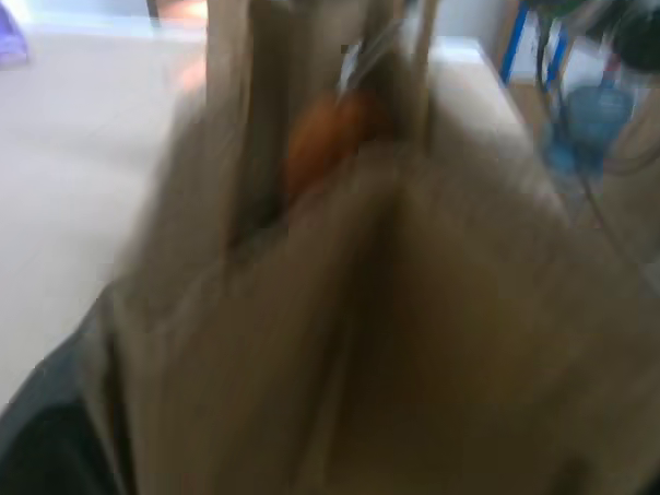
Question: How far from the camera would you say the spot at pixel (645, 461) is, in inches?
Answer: 2.4 inches

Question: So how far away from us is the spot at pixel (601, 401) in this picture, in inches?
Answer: 2.6 inches

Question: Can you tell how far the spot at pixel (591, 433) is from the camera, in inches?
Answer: 2.7 inches

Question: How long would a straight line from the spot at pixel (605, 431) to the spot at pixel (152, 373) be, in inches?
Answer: 2.7 inches

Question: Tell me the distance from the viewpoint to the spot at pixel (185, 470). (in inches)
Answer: 2.6 inches

